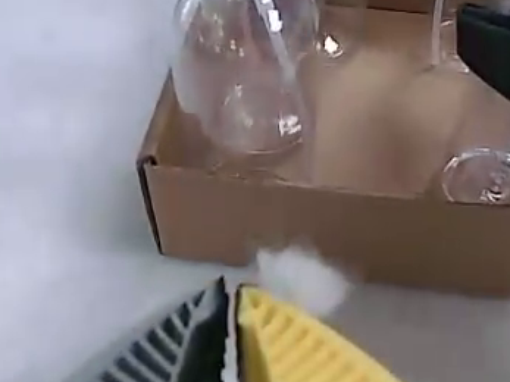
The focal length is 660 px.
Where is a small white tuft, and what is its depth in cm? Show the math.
Position in the image: (297, 275)
Opposite edges: (258, 254), (344, 298)
Apparent size = √((344 - 258)² + (298 - 254)²) = 97 px
True size ≈ 3.2 cm
Distance = focal length × true size / apparent size = 660 × 3.2 / 97 = 21.8 cm
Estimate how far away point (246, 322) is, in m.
0.129
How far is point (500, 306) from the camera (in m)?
0.220
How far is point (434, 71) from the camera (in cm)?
29.6
